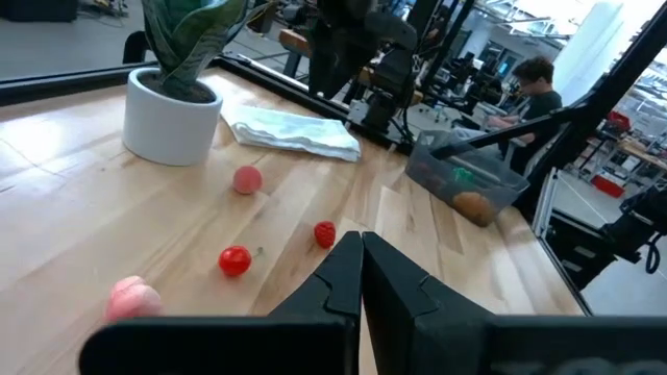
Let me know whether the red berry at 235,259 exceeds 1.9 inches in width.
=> no
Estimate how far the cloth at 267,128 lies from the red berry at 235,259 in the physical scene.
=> around 29.3 centimeters
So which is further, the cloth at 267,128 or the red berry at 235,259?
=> the cloth
